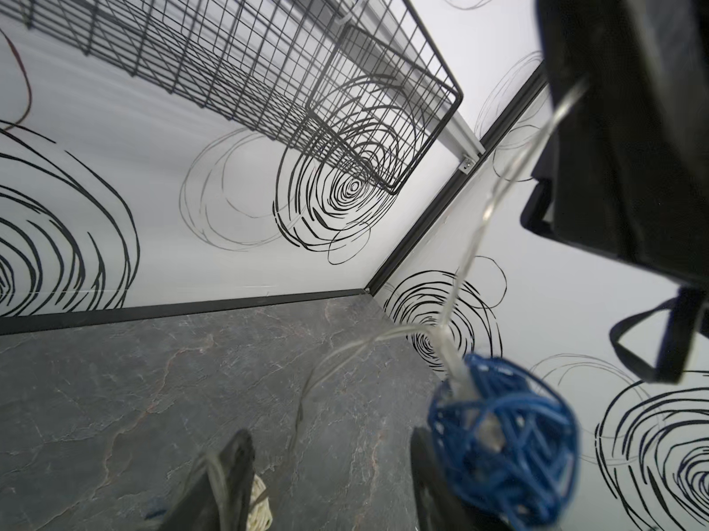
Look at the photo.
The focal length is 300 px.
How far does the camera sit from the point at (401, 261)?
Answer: 842 mm.
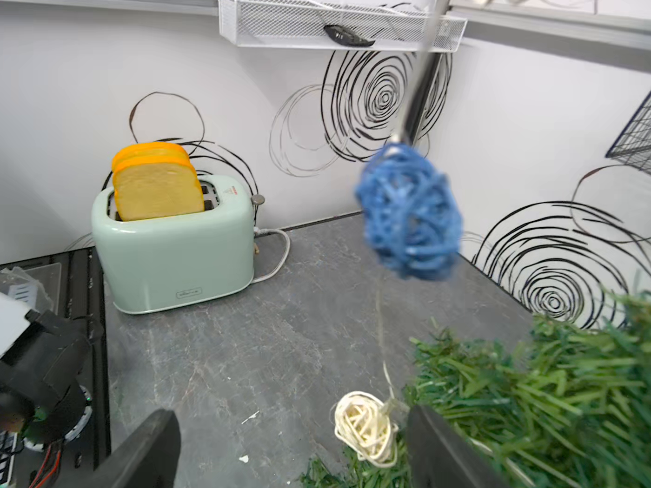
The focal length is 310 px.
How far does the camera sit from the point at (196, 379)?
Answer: 415 mm.
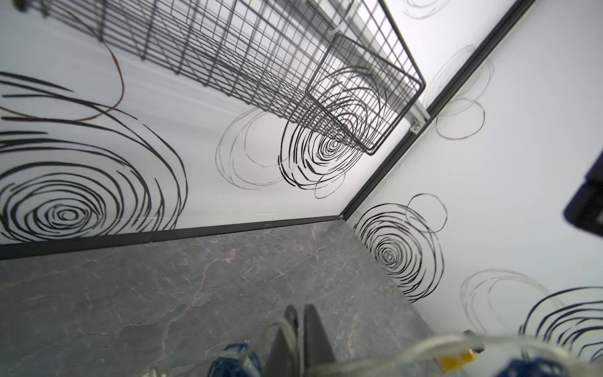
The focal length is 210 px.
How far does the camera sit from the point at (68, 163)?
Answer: 265 mm.
